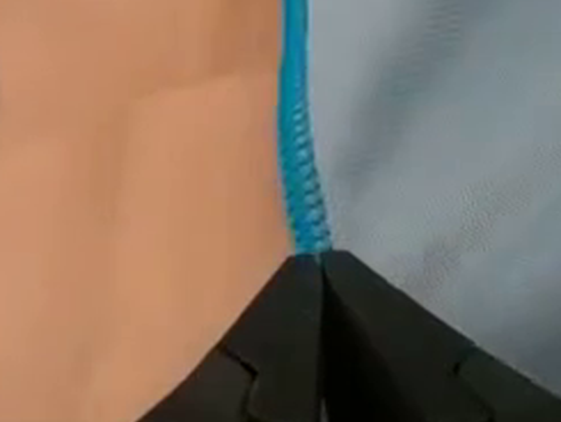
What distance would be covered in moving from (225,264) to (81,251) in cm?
2.9

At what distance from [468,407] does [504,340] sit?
38 mm

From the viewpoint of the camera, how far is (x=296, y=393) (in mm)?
66

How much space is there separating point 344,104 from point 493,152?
0.027 metres

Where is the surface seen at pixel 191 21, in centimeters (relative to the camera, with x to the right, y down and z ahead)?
(-1.9, -4.0, 15.5)

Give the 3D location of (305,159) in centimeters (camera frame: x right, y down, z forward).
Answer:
(0.4, -0.9, 12.5)

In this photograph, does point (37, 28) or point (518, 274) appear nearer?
point (518, 274)

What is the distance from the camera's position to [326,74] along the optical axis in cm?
13.3

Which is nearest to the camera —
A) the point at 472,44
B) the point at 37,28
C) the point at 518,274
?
the point at 518,274

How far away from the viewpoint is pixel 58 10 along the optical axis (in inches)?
6.74

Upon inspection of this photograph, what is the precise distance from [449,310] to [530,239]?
0.60 inches

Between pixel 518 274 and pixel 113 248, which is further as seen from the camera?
pixel 113 248

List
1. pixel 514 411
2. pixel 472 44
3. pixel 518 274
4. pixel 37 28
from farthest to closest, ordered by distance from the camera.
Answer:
pixel 37 28, pixel 472 44, pixel 518 274, pixel 514 411

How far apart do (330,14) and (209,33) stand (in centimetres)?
2.7

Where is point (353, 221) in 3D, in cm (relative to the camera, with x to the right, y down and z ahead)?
(1.1, 0.1, 11.9)

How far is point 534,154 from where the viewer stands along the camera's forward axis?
0.375ft

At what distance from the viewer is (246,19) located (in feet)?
0.494

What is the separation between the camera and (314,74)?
0.134 m

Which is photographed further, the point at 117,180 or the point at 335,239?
the point at 117,180

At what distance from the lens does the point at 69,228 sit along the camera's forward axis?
138 millimetres

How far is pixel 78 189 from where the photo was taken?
142mm

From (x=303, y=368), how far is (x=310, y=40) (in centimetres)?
8.2

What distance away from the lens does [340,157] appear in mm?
124
